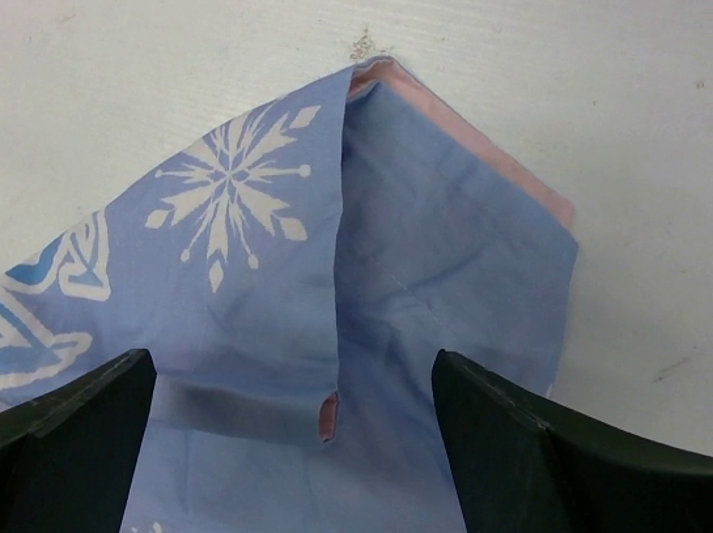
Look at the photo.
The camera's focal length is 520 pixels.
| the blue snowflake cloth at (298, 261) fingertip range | 3cm |
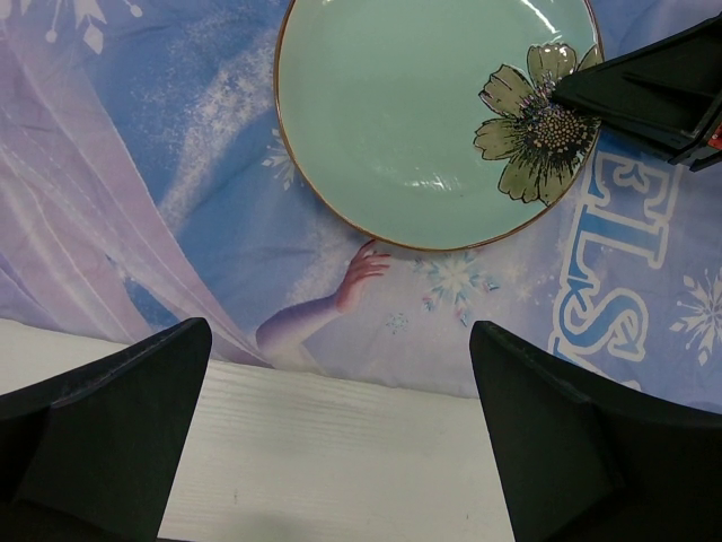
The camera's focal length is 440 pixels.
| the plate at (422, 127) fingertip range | 19cm |
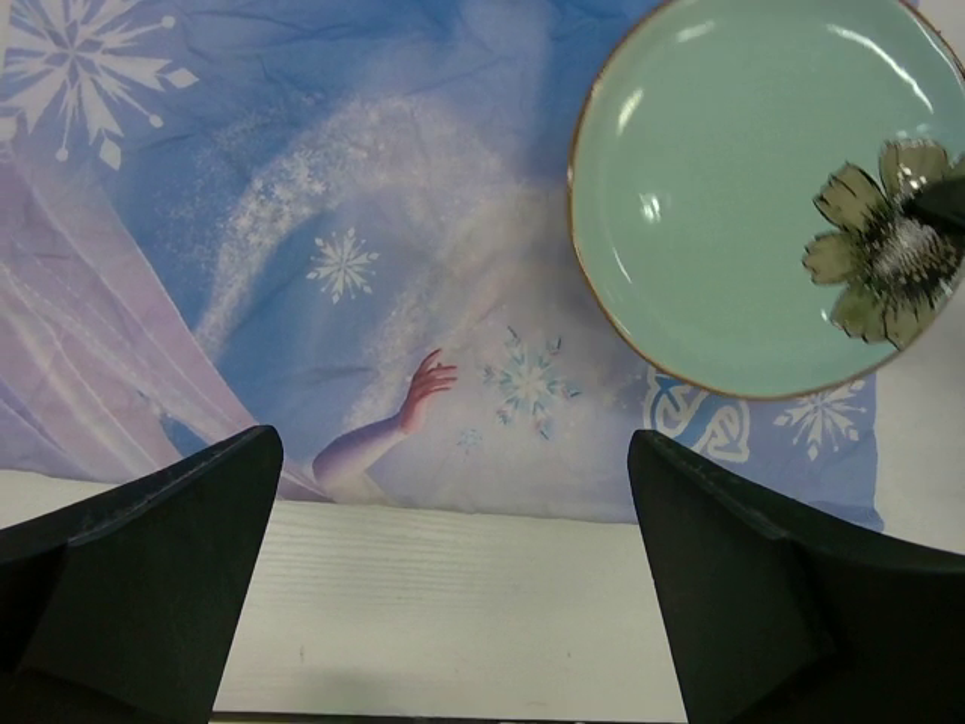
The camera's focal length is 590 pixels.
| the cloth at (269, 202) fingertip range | 25cm |
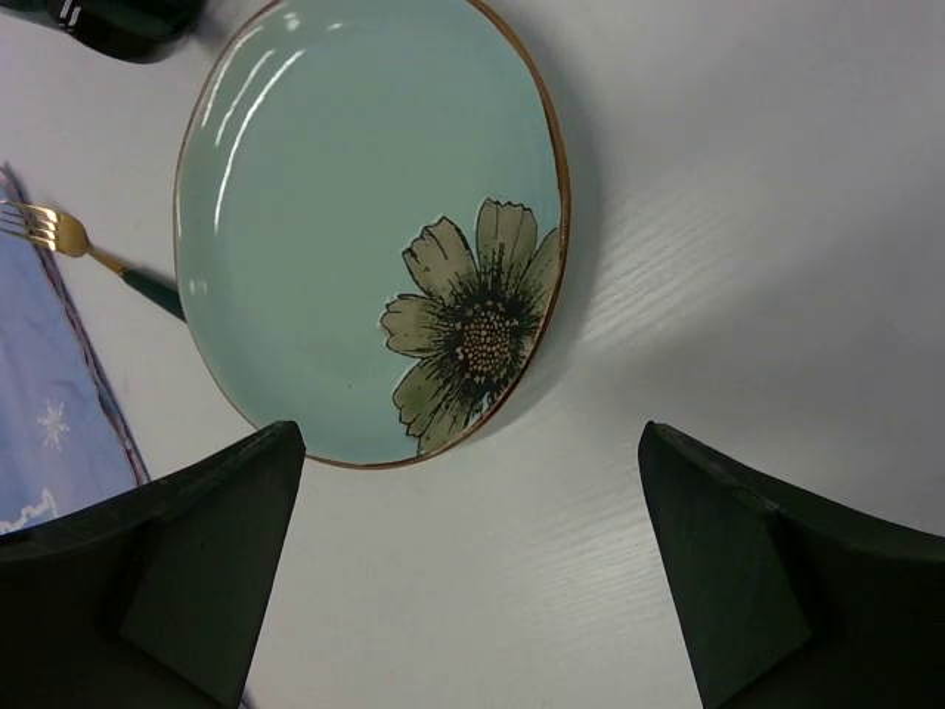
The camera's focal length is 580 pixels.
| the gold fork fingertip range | 34cm |
